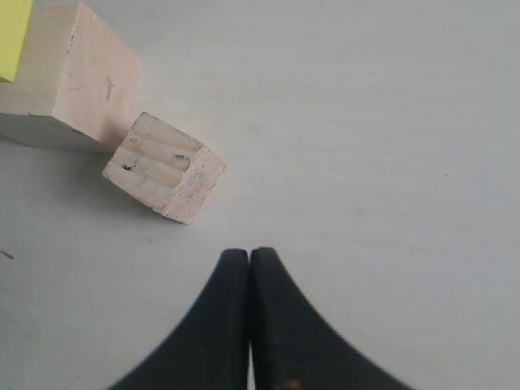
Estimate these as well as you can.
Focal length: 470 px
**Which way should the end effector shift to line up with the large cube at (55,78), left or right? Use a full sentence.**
Horizontally, the large cube at (55,78) is offset from the gripper to the left.

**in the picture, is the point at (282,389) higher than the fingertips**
No.

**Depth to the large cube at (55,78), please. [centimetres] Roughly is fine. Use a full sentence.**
The large cube at (55,78) is at a depth of 29 centimeters.

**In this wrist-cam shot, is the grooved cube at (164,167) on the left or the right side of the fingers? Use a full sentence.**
To bring the tool in line with the grooved cube at (164,167), nudge it left.

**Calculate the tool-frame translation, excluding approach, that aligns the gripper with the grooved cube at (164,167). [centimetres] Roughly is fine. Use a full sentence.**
The sideways and vertical offset from the gripper's axis to the grooved cube at (164,167) is 5 centimeters left and 3 centimeters down.

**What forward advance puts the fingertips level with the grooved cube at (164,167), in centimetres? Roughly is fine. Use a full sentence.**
Projected onto the approach axis, the distance from the fingertips to the grooved cube at (164,167) comes to 16 centimeters.

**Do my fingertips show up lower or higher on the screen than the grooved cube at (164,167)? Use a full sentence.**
In the photo, the fingertips appear lower than the grooved cube at (164,167).

